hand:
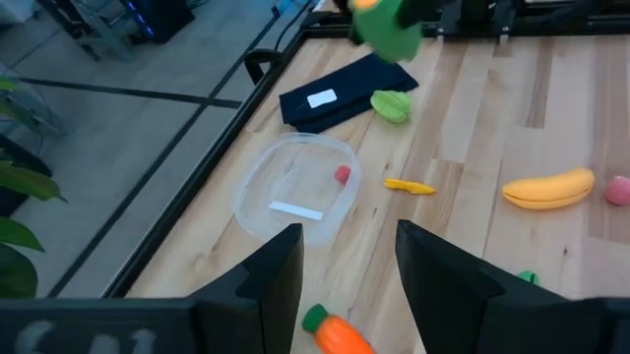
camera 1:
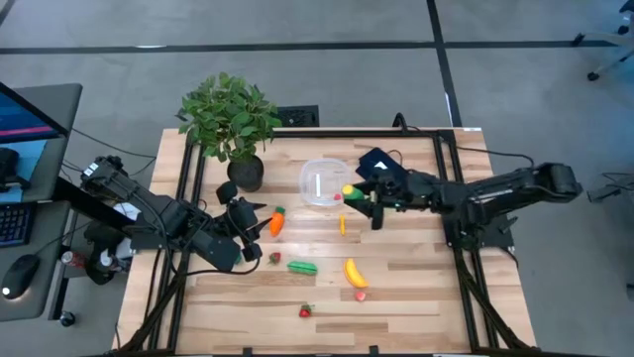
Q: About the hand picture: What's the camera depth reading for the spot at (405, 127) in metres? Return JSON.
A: {"estimate_m": 0.51}
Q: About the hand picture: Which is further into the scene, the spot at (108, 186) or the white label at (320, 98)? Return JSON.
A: {"estimate": "spot at (108, 186)"}
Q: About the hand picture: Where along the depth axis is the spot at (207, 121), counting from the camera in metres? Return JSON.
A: {"estimate_m": 2.20}
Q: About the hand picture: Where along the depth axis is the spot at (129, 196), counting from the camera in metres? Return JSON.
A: {"estimate_m": 1.97}
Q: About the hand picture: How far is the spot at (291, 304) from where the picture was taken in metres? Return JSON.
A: {"estimate_m": 0.08}
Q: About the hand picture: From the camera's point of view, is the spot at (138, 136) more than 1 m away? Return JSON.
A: {"estimate": true}
